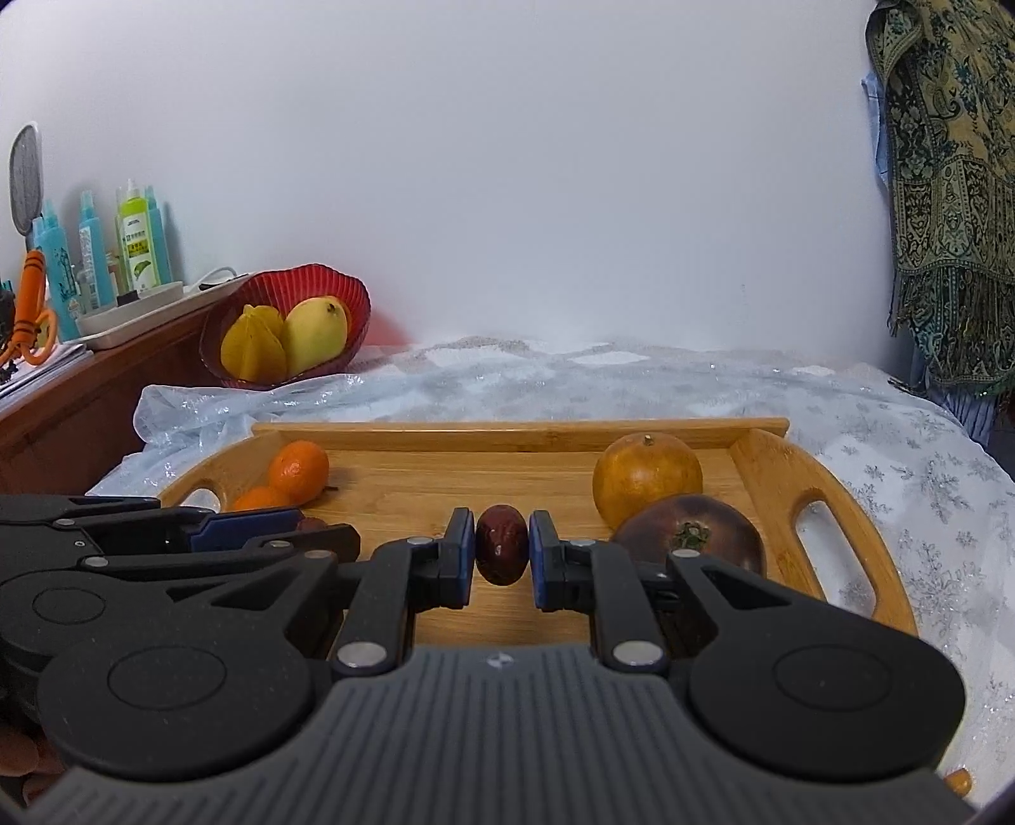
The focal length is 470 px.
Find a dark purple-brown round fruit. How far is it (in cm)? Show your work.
Location: (502, 534)
Endpoints: (502, 504), (502, 585)
Apparent size = 585 - 504 = 81 px
Real size ~ 2.4 cm
Depth = focal length * real size / apparent size = 470 * 2.4 / 81 = 13.9 cm
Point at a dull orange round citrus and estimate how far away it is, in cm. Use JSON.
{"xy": [297, 471], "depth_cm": 25.1}
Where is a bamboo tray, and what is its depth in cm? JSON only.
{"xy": [399, 480], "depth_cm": 28.2}
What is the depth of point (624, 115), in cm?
48.2
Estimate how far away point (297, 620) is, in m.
0.064
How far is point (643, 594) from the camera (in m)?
0.074
